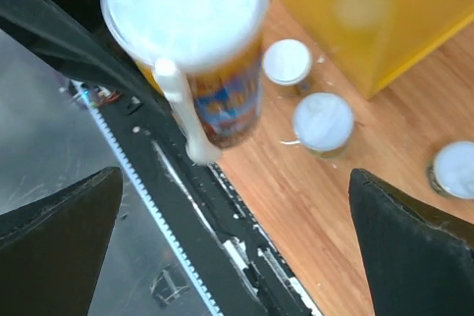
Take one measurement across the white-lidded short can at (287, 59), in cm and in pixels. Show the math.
Real size ~ 7.7 cm
Edge pixels: (287, 39), (287, 93)
Size in the image = 93 - 39 = 54 px
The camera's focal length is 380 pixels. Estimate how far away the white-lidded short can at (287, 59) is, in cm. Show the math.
Distance from the camera = focal length * real size / size in the image = 380 * 7.7 / 54 = 54.2 cm
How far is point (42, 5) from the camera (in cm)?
16.1
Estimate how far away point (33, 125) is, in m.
0.689
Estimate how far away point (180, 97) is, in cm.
15.7
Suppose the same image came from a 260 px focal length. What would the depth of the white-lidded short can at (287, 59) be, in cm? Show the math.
Distance from the camera = focal length * real size / size in the image = 260 * 7.7 / 54 = 37.1 cm
